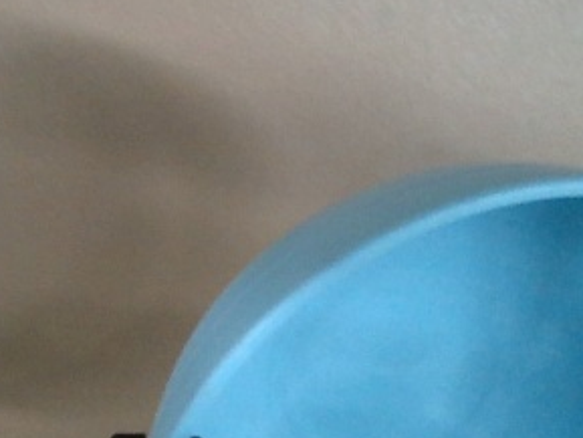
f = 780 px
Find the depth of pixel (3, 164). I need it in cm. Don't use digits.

twenty-five centimetres

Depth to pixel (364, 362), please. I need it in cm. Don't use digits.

eighteen centimetres

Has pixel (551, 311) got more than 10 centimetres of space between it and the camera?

yes

